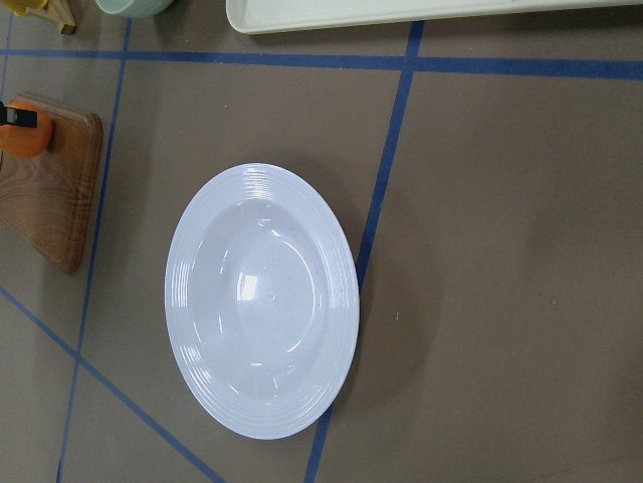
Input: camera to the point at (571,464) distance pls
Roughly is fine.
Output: roughly 0.27 metres
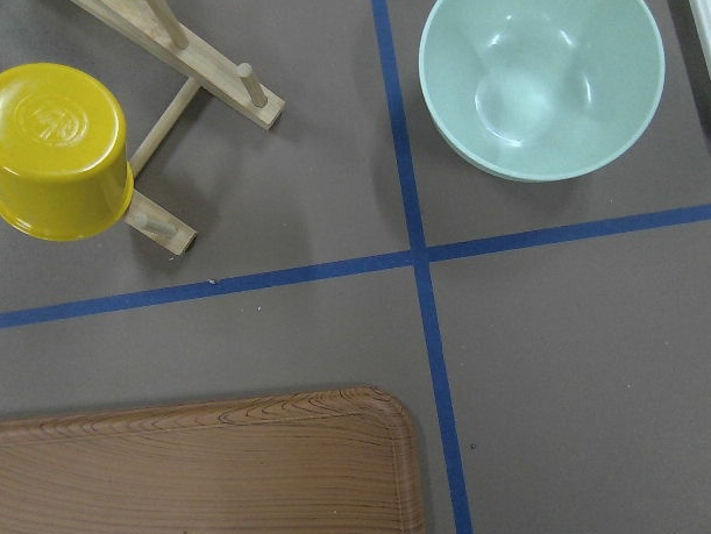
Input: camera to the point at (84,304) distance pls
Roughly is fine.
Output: roughly 0.36 metres
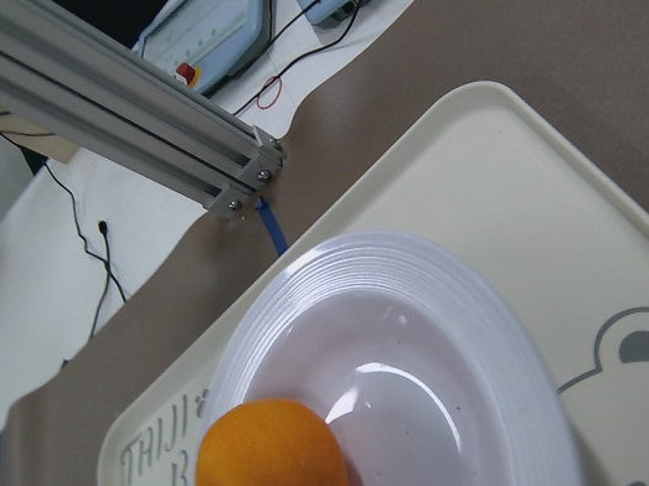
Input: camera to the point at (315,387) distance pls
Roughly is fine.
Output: roughly 0.27 metres
